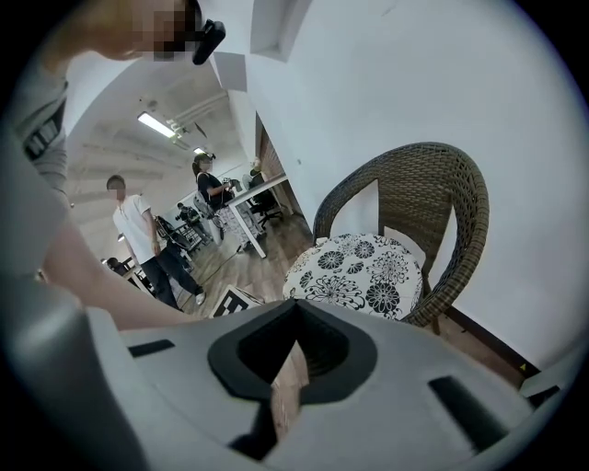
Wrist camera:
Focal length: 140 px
- quick q: pixel x=248, y=273 under 69cm from the cam? (Y/N)
- N.
- the depth at pixel x=394, y=249? I need it in centimetres.
- I'd say 40cm.
- Please determine how far apart pixel x=248, y=273 and pixel x=258, y=161 are. I need it in centimetres.
- They're about 121cm apart.
- From the camera, how far is pixel x=258, y=161? I need it in centimetres.
- I'd say 134cm.
- Could you estimate how far pixel x=231, y=181 is from the camera? I need it in centimetres.
- Around 174cm.
- Distance of pixel x=374, y=247 relative to pixel x=301, y=226? I need it in centimetres.
- Approximately 155cm.
